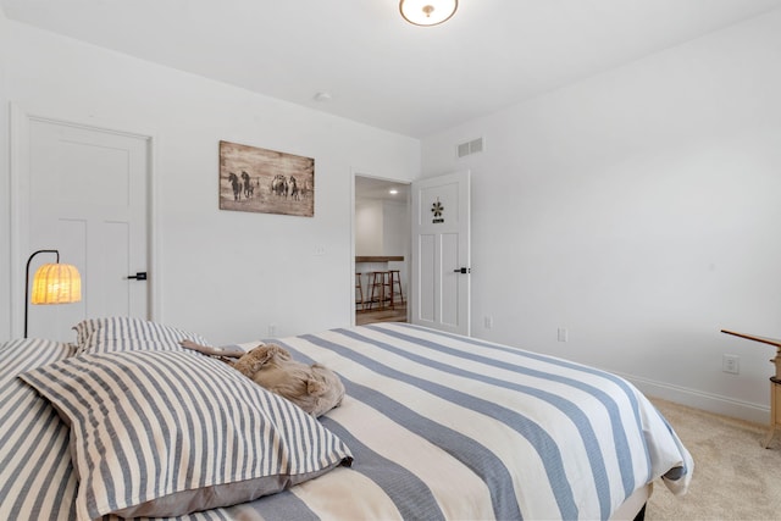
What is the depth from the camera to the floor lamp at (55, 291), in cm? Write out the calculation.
Edge pixels: (31, 253), (28, 337)
Actual size across the view: about 36.4 cm
Apparent size = sqrt((31 - 28)^2 + (337 - 253)^2) = 84 px
Focal length: about 360 px
Depth = focal length * actual size / apparent size = 360 * 36.4 / 84 = 156.0 cm
